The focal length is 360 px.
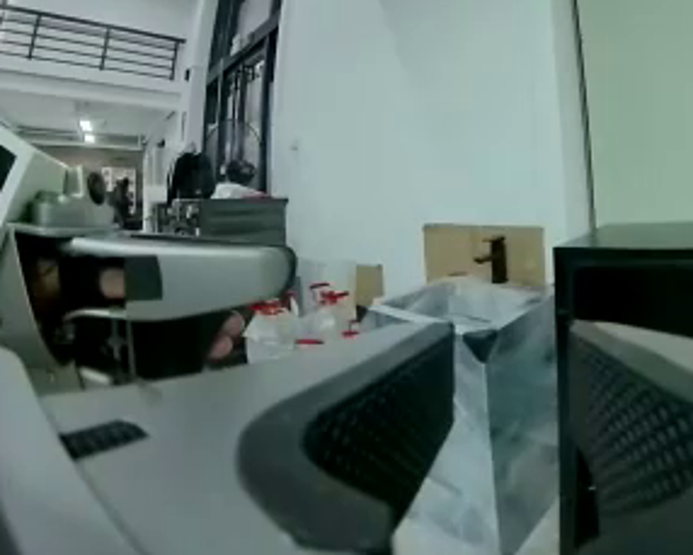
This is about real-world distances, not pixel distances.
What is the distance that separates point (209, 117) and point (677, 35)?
5400 millimetres

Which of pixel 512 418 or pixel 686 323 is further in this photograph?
pixel 512 418

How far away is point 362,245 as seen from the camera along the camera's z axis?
200.5 cm

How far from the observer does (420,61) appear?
1440 millimetres

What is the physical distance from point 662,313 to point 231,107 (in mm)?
4690

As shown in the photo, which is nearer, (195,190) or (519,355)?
(519,355)

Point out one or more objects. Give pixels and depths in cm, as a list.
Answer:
- fridge (674, 267): 37.2 cm

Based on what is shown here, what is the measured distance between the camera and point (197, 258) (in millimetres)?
162

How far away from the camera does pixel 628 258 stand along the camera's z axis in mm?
422

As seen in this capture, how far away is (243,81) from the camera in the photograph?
3.951m

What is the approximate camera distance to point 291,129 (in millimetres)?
2481

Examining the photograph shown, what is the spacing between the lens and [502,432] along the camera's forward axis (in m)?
0.898

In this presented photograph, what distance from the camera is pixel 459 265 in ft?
4.716

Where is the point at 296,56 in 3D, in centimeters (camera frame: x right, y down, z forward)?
(-44.4, -145.3, 235.4)

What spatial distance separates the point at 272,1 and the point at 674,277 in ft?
13.434

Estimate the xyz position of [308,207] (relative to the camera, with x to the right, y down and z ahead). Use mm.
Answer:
(-243, -425, 2401)

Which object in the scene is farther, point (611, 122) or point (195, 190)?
point (195, 190)

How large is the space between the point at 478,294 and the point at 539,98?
0.725 meters
